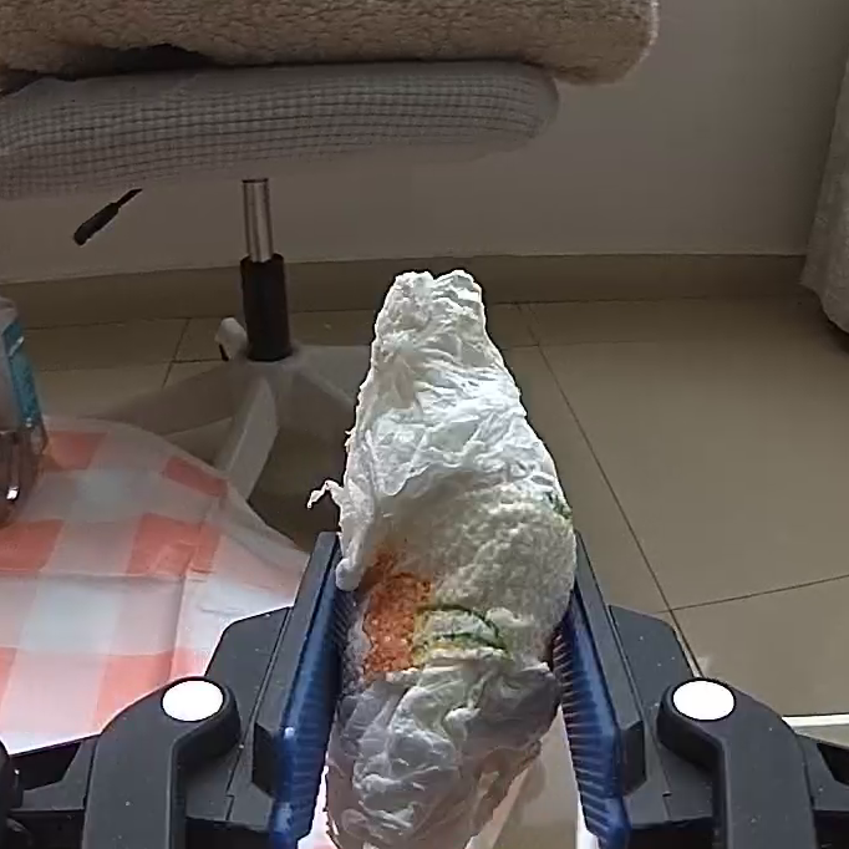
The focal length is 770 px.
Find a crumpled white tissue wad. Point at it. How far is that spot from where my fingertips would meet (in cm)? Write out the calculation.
Where the fingertips would meet: pixel (460, 581), depth ~ 12.9 cm
Crumpled white tissue wad: pixel (454, 491), depth ~ 10.6 cm
Forward = object depth - fingertip depth = 10.6 - 12.9 = -2.3 cm
Right of the fingertips ~ -0.1 cm
Down from the fingertips ~ -2.0 cm
Total distance = sqrt(forward**2 + right**2 + down**2) = sqrt((-2.3)**2 + (-0.1)**2 + (-2.0)**2) = 3.0 cm
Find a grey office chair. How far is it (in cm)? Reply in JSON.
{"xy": [268, 105], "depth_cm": 47.7}
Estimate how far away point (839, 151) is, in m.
1.20
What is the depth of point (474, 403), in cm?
11.7
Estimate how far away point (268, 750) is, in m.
0.07
